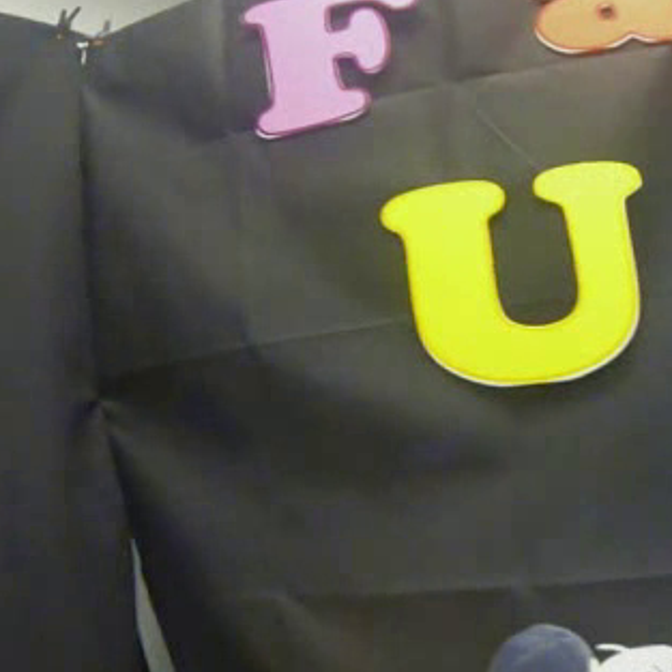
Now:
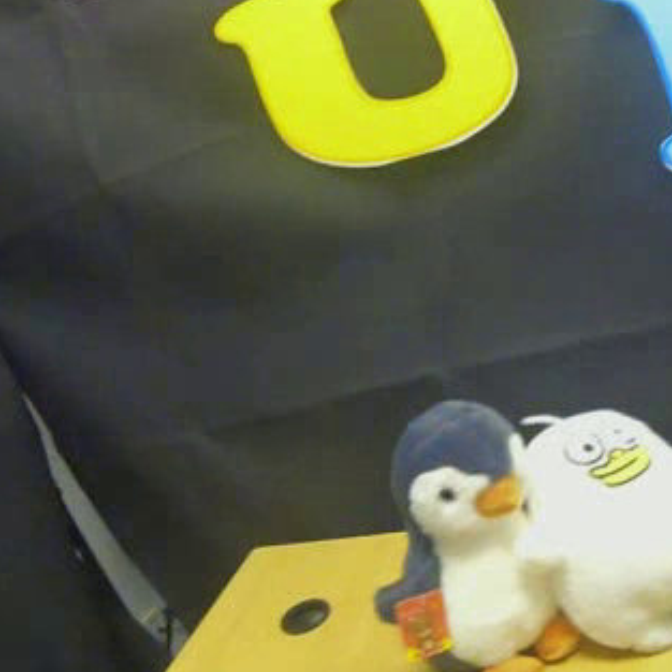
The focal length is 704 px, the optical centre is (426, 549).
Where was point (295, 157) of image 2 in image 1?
[430, 362]
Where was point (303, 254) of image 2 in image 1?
[422, 453]
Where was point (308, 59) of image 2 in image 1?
[459, 266]
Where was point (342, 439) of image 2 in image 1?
[416, 628]
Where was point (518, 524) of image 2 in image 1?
out of view
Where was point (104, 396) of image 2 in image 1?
[204, 537]
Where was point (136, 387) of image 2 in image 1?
[237, 537]
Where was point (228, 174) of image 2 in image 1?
[368, 364]
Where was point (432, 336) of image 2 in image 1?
[518, 546]
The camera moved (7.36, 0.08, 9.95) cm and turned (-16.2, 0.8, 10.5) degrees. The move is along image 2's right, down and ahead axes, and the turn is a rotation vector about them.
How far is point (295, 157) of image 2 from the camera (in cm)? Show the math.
Match in image 1: (430, 362)
Lens distortion: too large to triangulate
Estimated depth ~ 65.5 cm
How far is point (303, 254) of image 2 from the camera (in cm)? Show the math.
Match in image 1: (422, 453)
Lens distortion: too large to triangulate
Estimated depth ~ 72.6 cm
